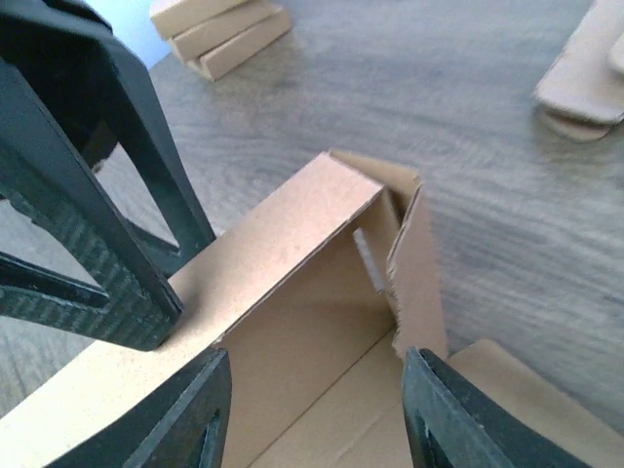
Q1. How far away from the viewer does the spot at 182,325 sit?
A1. 9.9 cm

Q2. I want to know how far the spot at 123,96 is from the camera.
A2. 11.2 cm

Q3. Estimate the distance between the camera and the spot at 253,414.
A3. 17.1 cm

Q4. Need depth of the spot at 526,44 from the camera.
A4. 33.1 cm

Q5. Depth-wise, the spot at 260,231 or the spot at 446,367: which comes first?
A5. The spot at 446,367

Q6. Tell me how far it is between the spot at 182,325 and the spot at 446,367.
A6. 6.5 cm

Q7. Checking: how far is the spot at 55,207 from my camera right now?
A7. 7.8 cm

